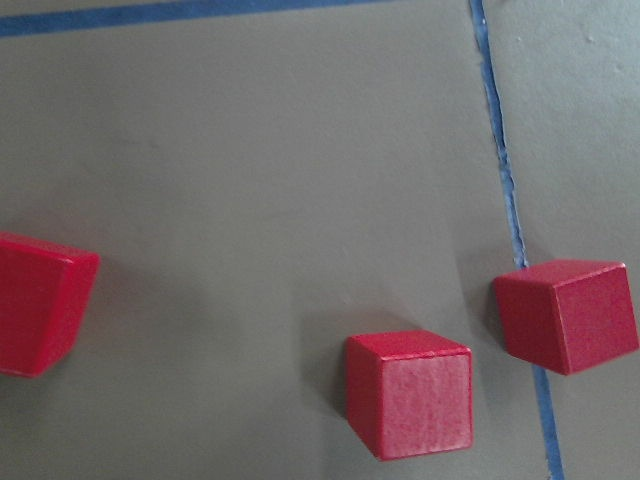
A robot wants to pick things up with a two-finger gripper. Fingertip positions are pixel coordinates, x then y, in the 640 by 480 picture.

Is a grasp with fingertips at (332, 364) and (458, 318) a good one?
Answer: Yes

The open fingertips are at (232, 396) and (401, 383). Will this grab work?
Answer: No

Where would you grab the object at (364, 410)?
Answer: [[319, 391], [478, 371]]

